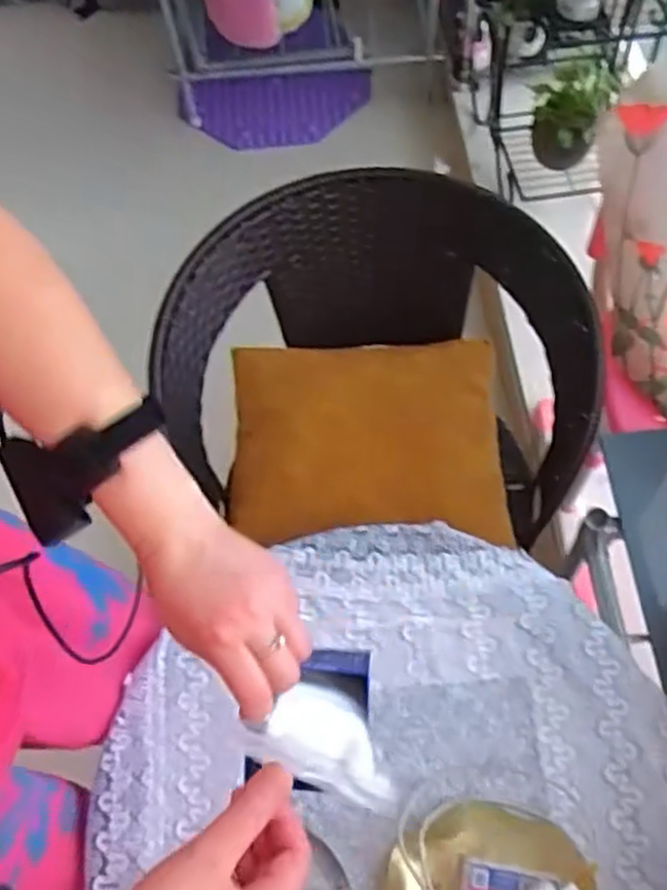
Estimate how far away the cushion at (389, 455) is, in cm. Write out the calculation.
Edge pixels: (227, 484), (504, 482)
Real size: about 36.8 cm
Apparent size = sqrt((504 - 227)^2 + (484 - 482)^2) = 277 px
Focal length: about 760 px
Distance from the camera = focal length * real size / apparent size = 760 * 36.8 / 277 = 101.0 cm
